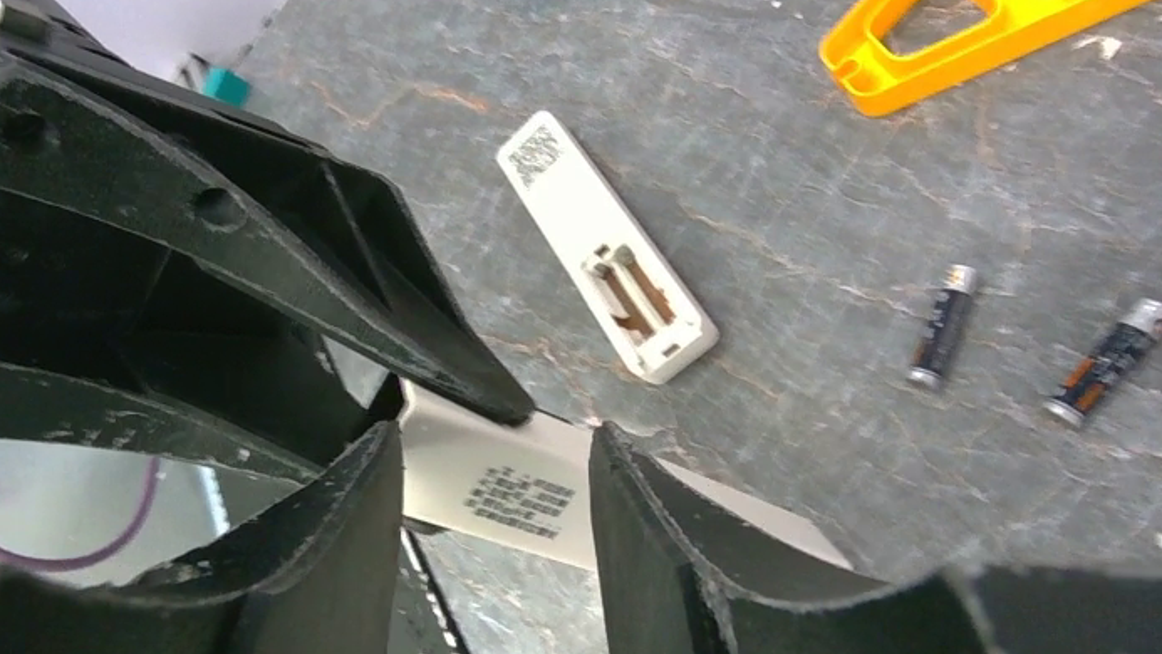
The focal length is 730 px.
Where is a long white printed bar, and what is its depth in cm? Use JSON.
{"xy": [653, 321], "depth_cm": 29.9}
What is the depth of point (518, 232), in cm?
37.2
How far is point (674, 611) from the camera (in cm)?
6.8
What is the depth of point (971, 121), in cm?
25.7
